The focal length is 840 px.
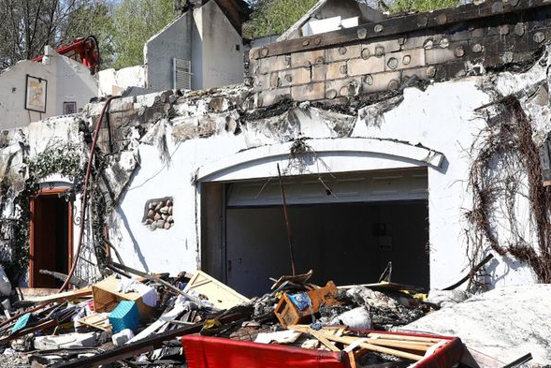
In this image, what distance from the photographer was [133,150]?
13369 millimetres

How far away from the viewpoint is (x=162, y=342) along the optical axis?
9408 millimetres

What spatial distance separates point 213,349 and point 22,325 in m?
5.47

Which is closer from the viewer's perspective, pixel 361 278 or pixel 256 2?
pixel 361 278

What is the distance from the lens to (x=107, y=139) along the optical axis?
540 inches

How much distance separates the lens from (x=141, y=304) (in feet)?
35.9

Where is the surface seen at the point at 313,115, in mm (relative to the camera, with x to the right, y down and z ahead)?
(507, -937, 11693)

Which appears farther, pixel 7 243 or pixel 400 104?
pixel 7 243

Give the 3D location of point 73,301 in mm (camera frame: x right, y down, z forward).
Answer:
(-3022, 1773, 12318)

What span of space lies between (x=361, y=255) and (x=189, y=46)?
628cm

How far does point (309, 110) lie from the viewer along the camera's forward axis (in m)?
11.7

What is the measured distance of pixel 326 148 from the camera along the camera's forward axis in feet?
37.8

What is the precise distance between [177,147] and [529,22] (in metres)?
5.28

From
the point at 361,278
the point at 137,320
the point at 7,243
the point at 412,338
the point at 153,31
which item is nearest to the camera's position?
the point at 412,338

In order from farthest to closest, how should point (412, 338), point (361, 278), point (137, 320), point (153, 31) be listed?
point (153, 31) → point (361, 278) → point (137, 320) → point (412, 338)

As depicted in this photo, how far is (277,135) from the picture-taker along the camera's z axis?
11969mm

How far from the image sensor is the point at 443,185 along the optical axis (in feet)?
35.1

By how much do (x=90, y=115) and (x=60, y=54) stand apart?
7.88 meters

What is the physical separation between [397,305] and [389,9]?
20098 millimetres

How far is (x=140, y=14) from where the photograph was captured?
117ft

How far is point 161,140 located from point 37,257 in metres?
3.65

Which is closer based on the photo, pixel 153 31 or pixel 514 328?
pixel 514 328

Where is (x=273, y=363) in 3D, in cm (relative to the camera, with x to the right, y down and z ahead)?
(-2, 143, 674)
